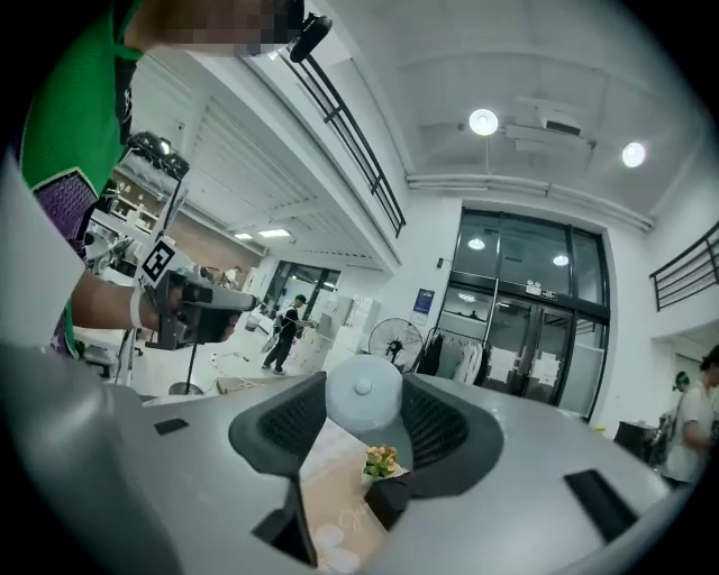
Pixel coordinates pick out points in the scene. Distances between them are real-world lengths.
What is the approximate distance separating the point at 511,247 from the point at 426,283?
2159 millimetres

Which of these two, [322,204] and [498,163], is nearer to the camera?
[322,204]

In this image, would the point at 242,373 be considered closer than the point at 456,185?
Yes

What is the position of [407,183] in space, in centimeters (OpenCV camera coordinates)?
(114.6, -280.0, 390.5)

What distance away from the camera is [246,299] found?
22.4 cm

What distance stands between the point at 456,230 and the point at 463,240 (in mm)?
405

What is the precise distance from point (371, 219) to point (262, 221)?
2.77 metres

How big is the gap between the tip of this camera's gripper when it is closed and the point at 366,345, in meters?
3.32

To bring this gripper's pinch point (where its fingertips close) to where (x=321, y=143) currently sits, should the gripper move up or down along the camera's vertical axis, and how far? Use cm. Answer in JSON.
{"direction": "up", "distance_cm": 159.3}

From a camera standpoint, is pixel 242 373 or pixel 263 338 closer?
pixel 242 373

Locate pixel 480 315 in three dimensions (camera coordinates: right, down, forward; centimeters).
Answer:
(224.8, 45.1, 287.5)

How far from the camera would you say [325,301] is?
11.986 feet

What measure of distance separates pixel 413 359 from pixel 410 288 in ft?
4.54

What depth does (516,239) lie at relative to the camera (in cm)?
293.0

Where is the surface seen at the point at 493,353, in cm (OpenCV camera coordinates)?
(237.2, 112.1, 254.4)

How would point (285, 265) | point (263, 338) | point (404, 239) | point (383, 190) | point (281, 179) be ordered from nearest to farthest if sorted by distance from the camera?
point (281, 179) < point (383, 190) < point (404, 239) < point (263, 338) < point (285, 265)

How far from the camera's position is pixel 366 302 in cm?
329.0

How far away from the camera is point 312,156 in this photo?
145.6cm

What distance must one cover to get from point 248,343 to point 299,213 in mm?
3236

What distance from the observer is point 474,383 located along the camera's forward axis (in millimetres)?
2081

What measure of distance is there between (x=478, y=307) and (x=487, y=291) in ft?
1.20

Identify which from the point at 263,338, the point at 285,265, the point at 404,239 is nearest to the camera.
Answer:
the point at 404,239

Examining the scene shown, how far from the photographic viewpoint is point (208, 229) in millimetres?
4525

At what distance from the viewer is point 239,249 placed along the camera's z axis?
5579mm

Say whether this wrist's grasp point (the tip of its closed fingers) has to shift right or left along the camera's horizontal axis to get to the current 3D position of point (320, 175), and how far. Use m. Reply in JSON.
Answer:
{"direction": "left", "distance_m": 0.449}

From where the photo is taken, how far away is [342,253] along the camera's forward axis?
4.38m

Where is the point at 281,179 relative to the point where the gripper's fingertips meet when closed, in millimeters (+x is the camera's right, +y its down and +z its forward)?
(-1213, -1737, 2026)
